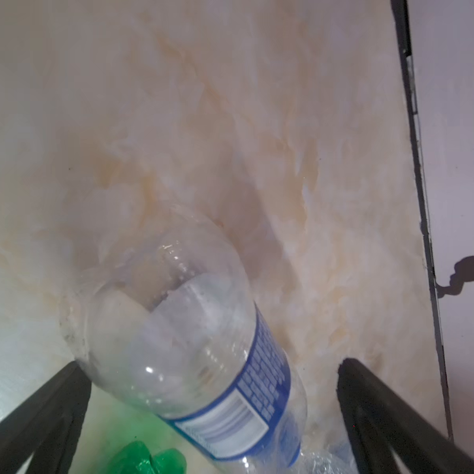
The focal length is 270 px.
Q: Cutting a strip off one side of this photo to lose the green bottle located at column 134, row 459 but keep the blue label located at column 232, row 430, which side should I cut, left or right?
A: left
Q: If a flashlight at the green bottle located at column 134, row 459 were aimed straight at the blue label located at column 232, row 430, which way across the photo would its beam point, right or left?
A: right
